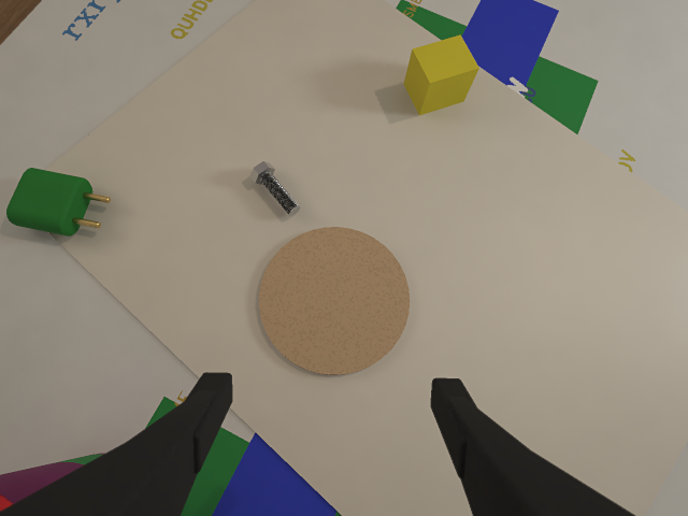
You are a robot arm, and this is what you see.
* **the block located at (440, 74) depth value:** 322 mm.
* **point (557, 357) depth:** 303 mm.
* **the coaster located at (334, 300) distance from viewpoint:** 304 mm.
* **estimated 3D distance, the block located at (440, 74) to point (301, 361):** 220 mm.
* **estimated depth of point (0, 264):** 307 mm.
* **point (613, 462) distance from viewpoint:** 284 mm.
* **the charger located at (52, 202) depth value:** 299 mm.
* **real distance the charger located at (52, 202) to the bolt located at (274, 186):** 145 mm.
